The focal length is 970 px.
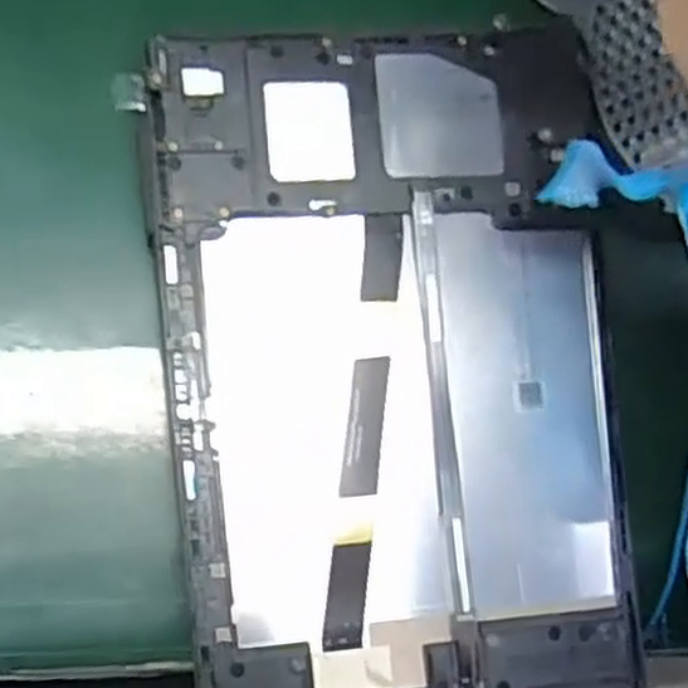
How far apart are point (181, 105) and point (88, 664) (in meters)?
0.188

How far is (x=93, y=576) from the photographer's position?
12.55 inches

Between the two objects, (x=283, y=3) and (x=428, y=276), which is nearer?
(x=428, y=276)

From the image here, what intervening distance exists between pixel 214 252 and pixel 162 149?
0.036 meters

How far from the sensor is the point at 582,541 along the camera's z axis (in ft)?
1.072

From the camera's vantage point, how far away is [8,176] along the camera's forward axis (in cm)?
34.0

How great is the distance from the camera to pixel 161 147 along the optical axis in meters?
0.321

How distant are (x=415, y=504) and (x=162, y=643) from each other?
10.0 cm

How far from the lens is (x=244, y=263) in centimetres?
32.2

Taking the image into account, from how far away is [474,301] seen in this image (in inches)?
13.15

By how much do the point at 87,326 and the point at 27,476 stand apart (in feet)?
0.180

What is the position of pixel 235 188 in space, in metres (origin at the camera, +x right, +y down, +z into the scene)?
(-0.036, -0.048, 0.324)

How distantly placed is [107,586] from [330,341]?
0.113 m

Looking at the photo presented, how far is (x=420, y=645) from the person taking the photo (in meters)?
0.309

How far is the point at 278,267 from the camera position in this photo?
32.5 centimetres

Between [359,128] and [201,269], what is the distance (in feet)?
0.235

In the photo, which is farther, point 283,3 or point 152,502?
point 283,3

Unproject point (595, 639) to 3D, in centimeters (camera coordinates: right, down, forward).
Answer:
(8.5, 10.1, 32.0)

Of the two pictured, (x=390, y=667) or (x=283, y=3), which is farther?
(x=283, y=3)

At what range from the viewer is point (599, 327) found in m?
0.342

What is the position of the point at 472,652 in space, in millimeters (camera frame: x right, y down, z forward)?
(42, 103, 311)
